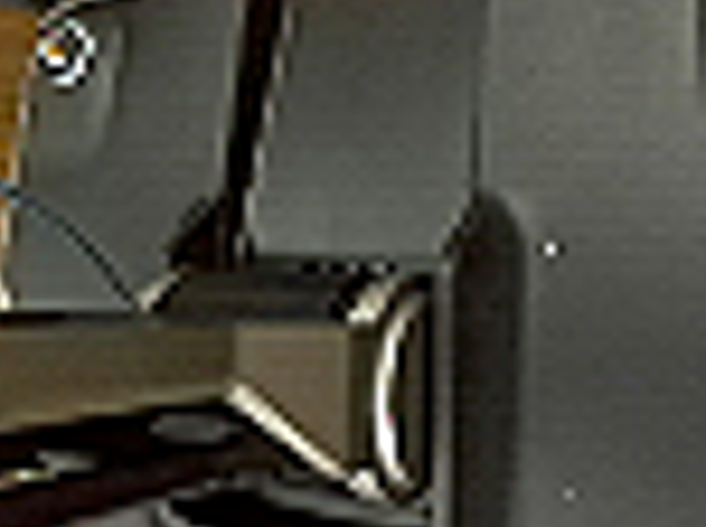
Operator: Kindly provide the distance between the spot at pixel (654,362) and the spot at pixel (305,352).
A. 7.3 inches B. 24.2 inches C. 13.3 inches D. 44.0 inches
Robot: A. 7.3 inches
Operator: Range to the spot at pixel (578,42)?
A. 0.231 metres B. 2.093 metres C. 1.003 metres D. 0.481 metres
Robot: D. 0.481 metres
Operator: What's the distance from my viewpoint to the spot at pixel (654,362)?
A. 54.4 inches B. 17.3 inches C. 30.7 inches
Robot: B. 17.3 inches
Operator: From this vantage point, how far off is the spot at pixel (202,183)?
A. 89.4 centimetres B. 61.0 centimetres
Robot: B. 61.0 centimetres
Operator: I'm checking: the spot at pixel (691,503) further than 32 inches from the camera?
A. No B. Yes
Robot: A. No
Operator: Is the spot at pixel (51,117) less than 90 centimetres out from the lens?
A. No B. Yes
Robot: B. Yes
